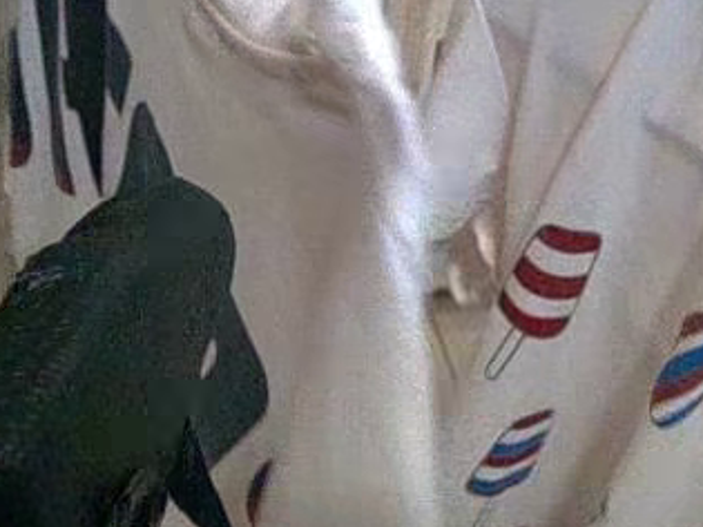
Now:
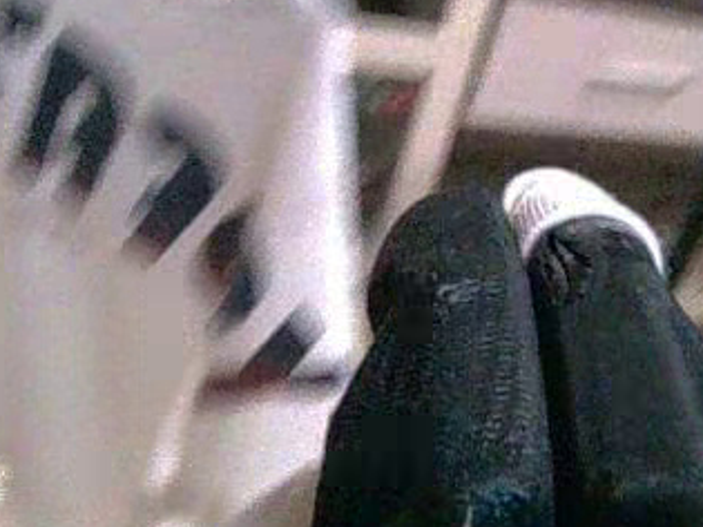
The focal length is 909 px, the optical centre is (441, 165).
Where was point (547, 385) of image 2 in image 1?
on the gripper
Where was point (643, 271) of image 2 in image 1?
on the gripper
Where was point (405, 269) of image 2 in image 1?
on the gripper
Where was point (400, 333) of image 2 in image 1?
on the gripper
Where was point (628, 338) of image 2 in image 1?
on the gripper
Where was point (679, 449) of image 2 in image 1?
on the gripper
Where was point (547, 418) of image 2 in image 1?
on the gripper
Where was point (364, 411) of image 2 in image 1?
on the gripper
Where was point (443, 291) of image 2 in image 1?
on the gripper
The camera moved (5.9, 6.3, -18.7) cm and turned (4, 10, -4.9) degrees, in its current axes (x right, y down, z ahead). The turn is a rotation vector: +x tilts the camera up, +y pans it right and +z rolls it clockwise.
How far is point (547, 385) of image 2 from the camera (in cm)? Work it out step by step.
Same point in image 1: it moves with the camera, so can't triangulate
Estimated depth ≈ 6.9 cm
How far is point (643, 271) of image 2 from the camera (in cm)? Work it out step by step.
Same point in image 1: it moves with the camera, so can't triangulate
Estimated depth ≈ 8.0 cm
